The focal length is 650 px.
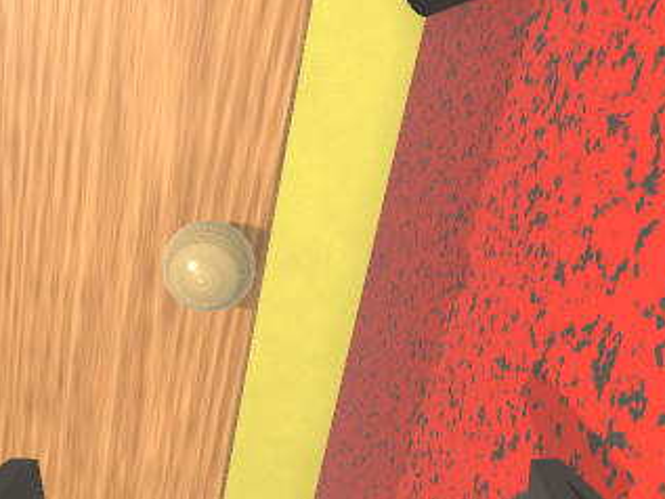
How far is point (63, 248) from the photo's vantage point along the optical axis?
0.324 meters

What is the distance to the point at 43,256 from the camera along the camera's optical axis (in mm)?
325

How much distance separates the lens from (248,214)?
32.1 centimetres

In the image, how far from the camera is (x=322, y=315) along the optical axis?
4.099 feet

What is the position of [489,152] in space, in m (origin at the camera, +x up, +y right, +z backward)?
(0.084, 0.136, -0.569)

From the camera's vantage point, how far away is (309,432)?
4.337ft

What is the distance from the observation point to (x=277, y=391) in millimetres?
1294

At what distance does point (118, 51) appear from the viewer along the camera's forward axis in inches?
11.75

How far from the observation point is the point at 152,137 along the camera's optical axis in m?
0.309

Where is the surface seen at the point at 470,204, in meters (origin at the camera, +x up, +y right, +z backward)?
(0.041, 0.126, -0.596)

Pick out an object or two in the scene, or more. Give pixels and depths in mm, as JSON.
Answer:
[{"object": "ball", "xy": [208, 265], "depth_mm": 284}]
